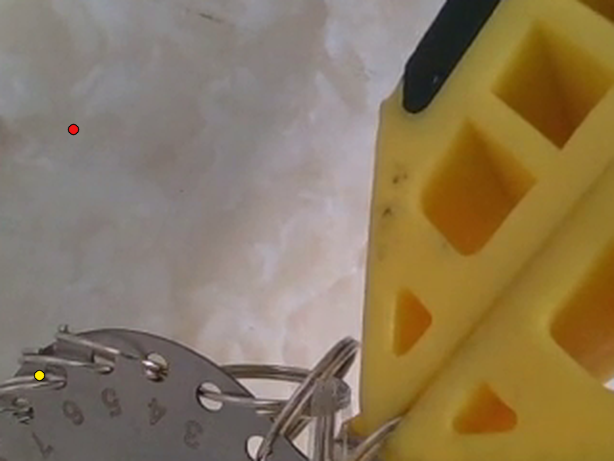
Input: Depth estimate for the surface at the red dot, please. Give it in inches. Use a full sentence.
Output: The estimated depth of the surface at the red dot from the camera is 9.2 inches.
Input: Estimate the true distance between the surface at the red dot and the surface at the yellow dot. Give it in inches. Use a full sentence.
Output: The Euclidean distance from the surface at the red dot to the surface at the yellow dot measures 5.2 inches.
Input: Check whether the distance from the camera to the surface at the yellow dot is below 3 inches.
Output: no
